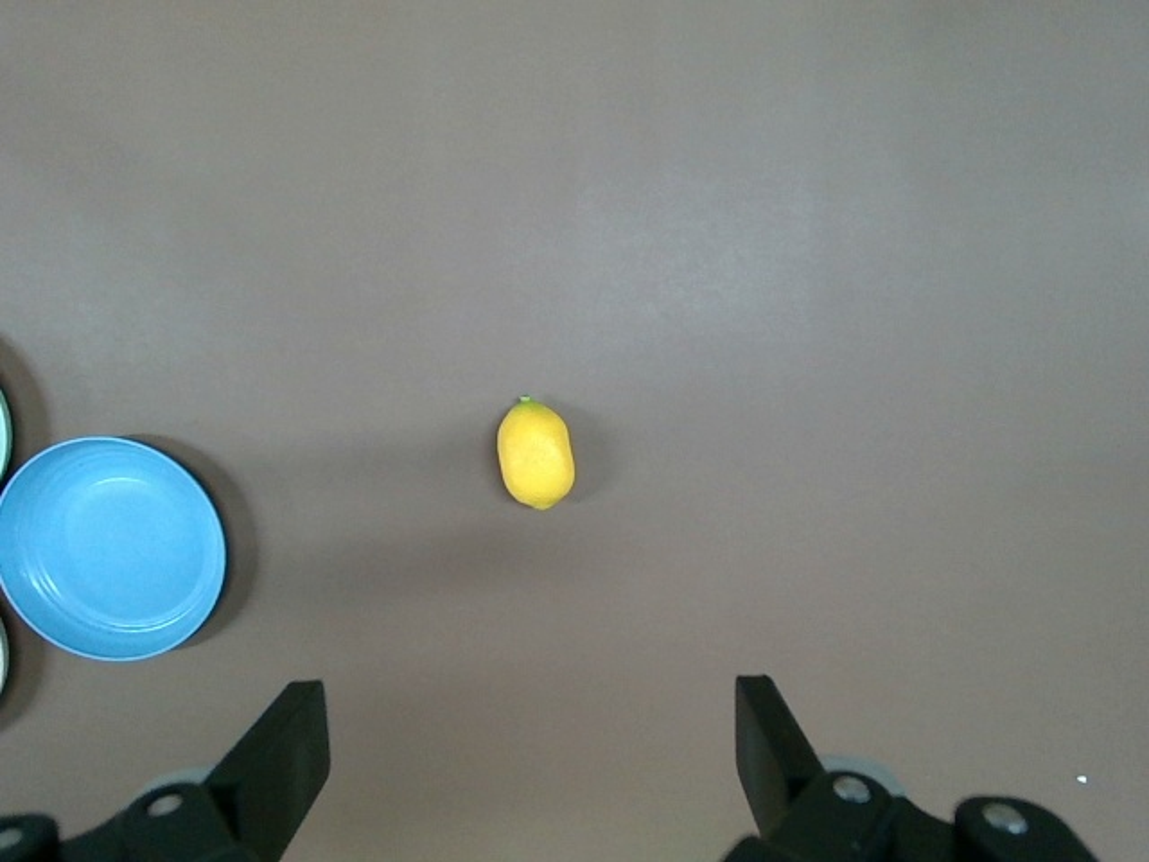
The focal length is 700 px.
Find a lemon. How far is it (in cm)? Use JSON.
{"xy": [535, 455], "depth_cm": 54.9}
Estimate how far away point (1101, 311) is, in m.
0.585
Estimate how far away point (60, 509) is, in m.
0.600
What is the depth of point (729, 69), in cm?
55.9
